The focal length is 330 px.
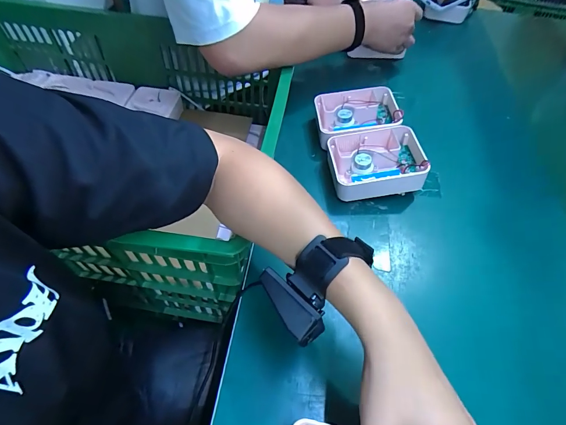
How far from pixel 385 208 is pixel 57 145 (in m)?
0.40

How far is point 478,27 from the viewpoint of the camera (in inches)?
35.20

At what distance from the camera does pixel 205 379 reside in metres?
0.48

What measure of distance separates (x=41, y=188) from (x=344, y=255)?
220 millimetres

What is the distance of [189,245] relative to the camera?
1.103 ft

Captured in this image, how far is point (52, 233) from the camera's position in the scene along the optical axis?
23.9cm

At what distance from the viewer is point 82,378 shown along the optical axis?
29.8 cm

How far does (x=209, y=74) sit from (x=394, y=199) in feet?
1.53

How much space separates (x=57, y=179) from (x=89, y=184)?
20mm

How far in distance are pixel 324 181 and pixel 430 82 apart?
62.2cm

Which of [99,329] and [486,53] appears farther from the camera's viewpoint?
[486,53]

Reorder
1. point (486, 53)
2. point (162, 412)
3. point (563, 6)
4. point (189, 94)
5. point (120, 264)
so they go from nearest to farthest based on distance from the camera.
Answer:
point (120, 264) → point (162, 412) → point (189, 94) → point (486, 53) → point (563, 6)

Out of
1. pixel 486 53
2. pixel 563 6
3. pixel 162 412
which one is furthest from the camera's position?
pixel 563 6

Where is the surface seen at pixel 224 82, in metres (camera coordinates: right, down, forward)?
(-0.130, -0.288, 0.719)

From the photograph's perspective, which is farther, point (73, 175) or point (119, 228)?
point (119, 228)

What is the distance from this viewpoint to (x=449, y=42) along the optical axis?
861mm

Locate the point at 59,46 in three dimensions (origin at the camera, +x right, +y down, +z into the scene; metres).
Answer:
(-0.452, -0.336, 0.658)

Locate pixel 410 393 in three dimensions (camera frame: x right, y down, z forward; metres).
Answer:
(0.087, 0.122, 0.220)

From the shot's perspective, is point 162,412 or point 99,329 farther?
point 162,412

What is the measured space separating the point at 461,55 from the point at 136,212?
982 mm

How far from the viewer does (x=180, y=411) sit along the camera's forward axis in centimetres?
47.0

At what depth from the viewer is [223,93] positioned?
750 millimetres

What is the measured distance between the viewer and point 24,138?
19.4cm
